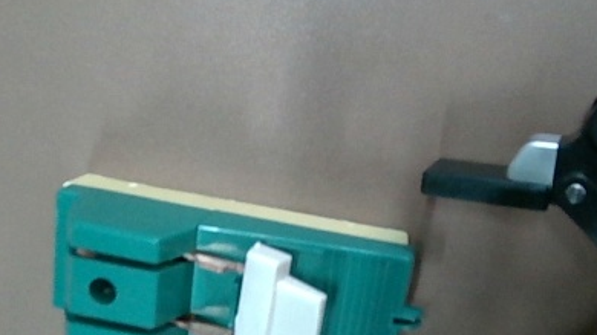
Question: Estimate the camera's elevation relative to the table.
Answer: 7.8 inches

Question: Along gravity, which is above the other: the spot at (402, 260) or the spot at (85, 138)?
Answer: The spot at (402, 260)

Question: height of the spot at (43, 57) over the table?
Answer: 0.0 inches

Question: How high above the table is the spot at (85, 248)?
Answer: 1.6 inches

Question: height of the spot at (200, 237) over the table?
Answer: 1.2 inches

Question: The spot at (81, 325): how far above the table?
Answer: 1.8 inches

